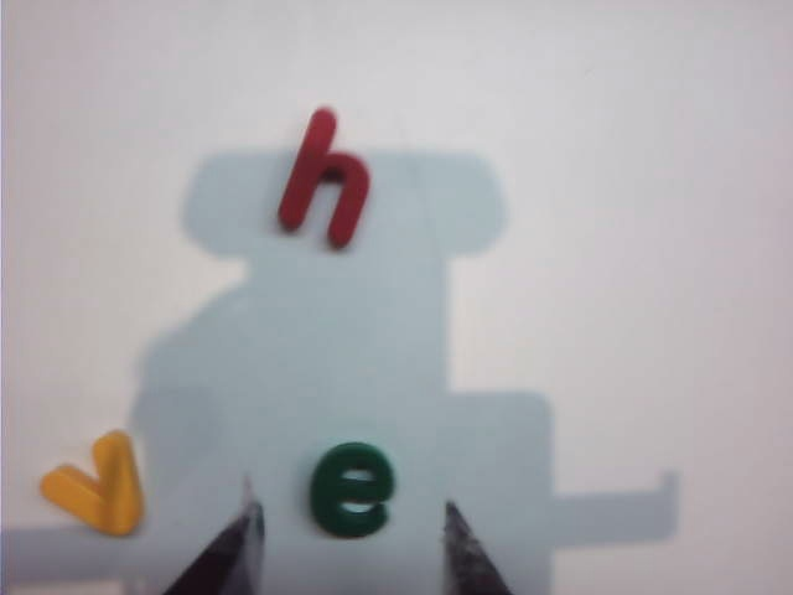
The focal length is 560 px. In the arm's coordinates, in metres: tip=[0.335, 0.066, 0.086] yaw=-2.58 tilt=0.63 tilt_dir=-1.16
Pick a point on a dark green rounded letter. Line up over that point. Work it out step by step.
Dark green rounded letter: at (335, 490)
Spot straight below the gripper: (349, 451)
Offset right in the picture: about -0.003 m
Offset up in the picture: about -0.010 m
Picture right, in the arm's axes = (cos(yaw), sin(yaw)) = (cos(-2.58), sin(-2.58)) = (-0.846, -0.533)
Picture up, in the arm's axes = (-sin(yaw), cos(yaw)) = (0.533, -0.846)
Move = offset right * picture right + offset up * picture up = -0.003 * (-0.846, -0.533) + (-0.010) * (0.533, -0.846) = (-0.003, 0.010) m
Goal = tip + move = (0.335, 0.066) + (-0.003, 0.010) = (0.332, 0.076) m
Length of the move = sqrt((-0.003)^2 + 0.010^2) = 0.010 m
Lined up already (within 0.02 m)? 0.010 < 0.02, so yes
